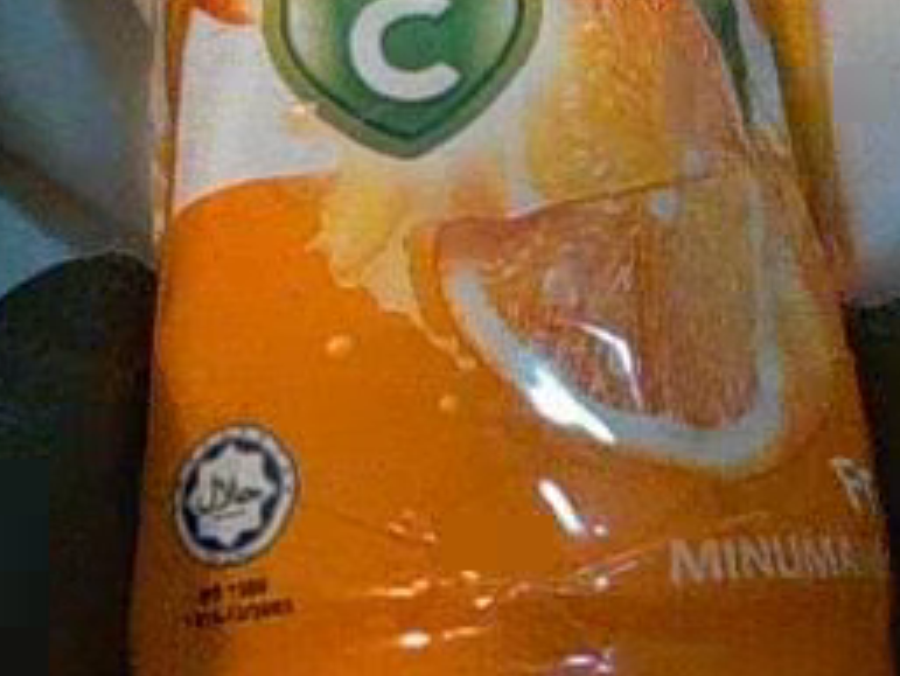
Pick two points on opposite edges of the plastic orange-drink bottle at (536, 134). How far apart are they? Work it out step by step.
Physical span ≈ 3.9 cm
Endpoints: (164, 154), (783, 122)
Span in pixels = √((783 − 164)² + (154 − 122)²) = 620 px
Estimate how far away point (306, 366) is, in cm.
8.0
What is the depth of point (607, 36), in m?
0.086
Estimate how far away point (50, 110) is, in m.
0.151
